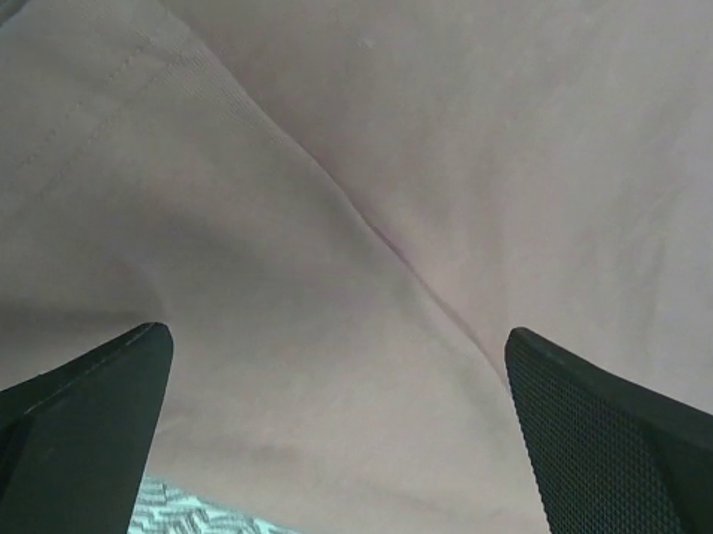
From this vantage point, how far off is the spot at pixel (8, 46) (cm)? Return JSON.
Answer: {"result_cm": 11.7}
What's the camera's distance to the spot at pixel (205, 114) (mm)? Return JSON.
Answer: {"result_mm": 139}
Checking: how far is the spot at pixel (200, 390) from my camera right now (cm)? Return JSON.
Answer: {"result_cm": 17.7}
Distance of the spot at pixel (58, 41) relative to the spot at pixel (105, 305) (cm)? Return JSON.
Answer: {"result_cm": 6.6}
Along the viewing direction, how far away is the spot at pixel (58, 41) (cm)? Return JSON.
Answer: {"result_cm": 12.0}
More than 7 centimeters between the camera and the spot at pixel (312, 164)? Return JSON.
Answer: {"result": true}
